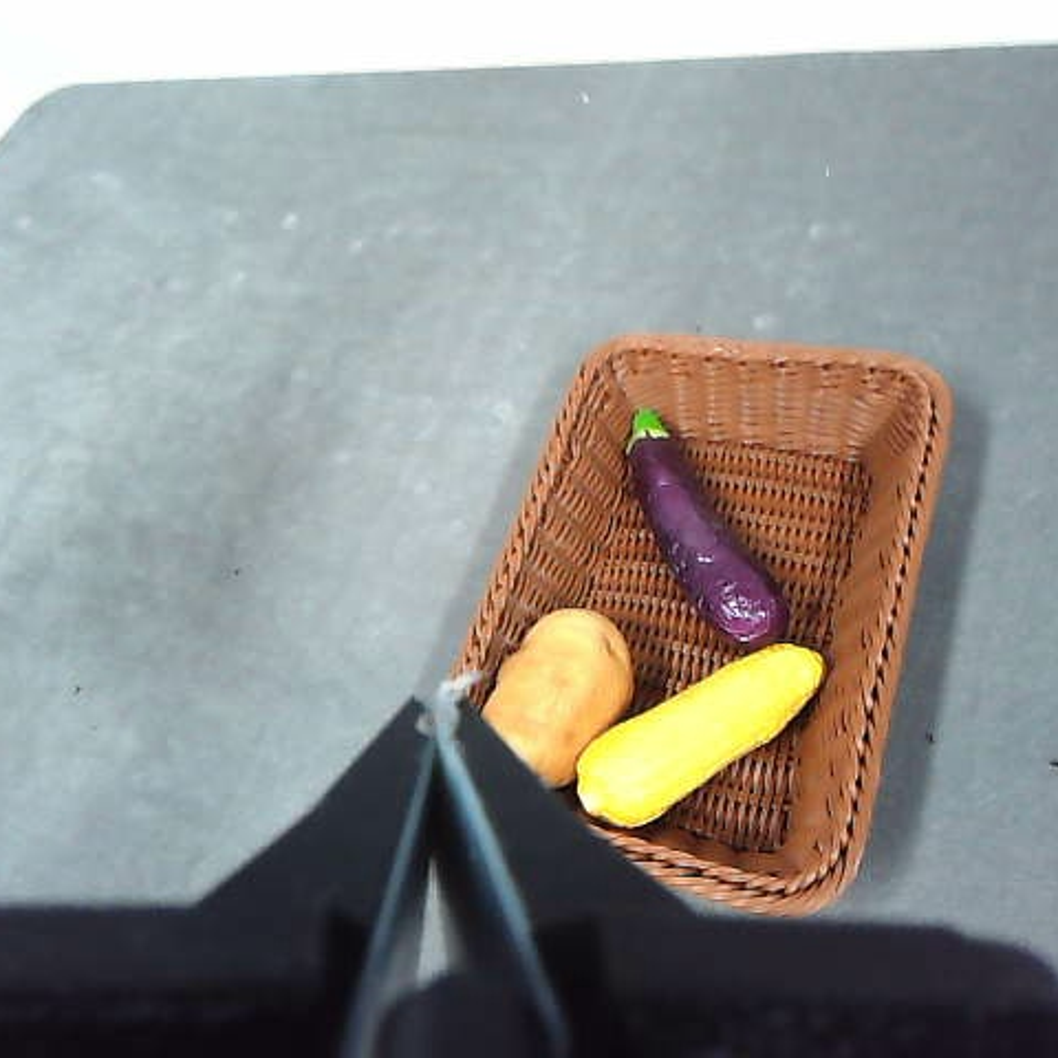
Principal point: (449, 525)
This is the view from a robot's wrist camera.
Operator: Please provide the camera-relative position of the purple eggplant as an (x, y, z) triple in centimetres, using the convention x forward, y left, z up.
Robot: (49.1, -12.7, -0.9)
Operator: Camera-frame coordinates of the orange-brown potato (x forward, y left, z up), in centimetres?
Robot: (45.2, -5.1, -7.4)
